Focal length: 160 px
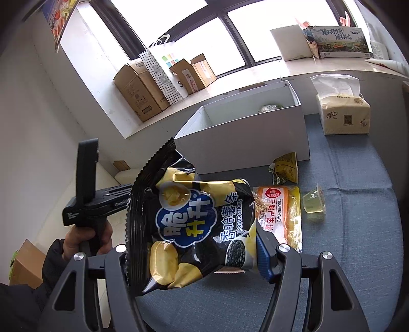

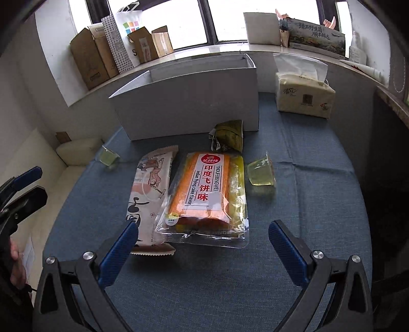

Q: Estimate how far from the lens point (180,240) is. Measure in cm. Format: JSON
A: {"value_cm": 12.9}
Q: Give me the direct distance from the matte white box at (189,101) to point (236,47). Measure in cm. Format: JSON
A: {"value_cm": 38.3}
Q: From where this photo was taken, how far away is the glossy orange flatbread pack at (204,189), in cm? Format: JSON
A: {"value_cm": 16.4}
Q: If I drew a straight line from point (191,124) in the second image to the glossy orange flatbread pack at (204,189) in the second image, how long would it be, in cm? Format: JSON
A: {"value_cm": 16.7}
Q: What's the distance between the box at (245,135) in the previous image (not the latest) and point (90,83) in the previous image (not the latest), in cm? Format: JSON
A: {"value_cm": 100.4}
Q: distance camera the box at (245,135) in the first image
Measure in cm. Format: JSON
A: {"value_cm": 28.7}
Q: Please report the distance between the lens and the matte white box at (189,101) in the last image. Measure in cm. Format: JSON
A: {"value_cm": 24.8}
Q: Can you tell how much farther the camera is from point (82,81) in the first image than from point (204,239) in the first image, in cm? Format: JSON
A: {"value_cm": 54.5}
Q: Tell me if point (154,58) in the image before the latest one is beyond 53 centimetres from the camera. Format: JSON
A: {"value": true}
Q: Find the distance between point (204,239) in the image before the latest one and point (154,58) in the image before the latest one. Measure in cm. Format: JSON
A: {"value_cm": 94.6}
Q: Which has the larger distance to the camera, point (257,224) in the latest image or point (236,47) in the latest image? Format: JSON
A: {"value": "point (236,47) in the latest image"}
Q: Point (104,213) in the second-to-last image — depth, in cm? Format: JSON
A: {"value_cm": 16.4}
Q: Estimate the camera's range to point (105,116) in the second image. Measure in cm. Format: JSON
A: {"value_cm": 60.6}
